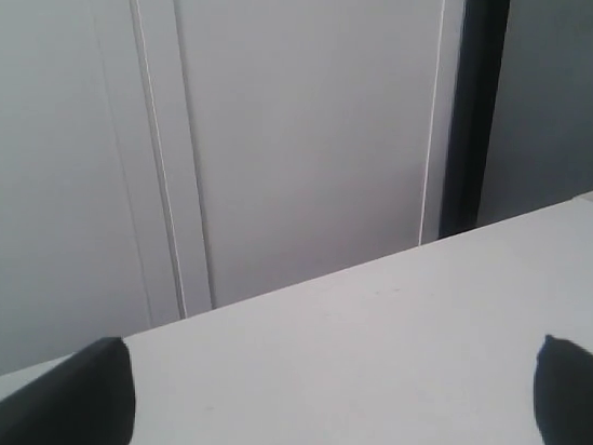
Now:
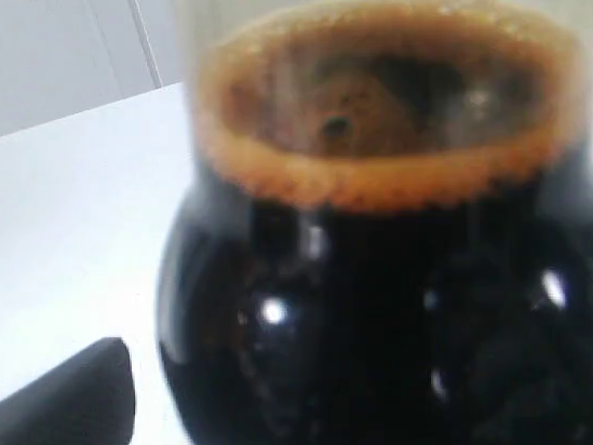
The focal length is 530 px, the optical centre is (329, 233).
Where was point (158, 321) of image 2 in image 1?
out of view
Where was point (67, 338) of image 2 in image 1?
out of view
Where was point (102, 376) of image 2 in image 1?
on the gripper
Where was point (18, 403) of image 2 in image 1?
on the gripper
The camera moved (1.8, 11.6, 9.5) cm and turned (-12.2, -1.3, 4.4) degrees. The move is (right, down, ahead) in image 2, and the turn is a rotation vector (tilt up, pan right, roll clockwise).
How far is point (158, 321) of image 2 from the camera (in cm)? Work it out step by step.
Match in image 1: out of view, so can't triangulate
Depth ≈ 28.6 cm
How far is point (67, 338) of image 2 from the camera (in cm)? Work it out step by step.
Match in image 1: out of view, so can't triangulate
Depth ≈ 28.6 cm
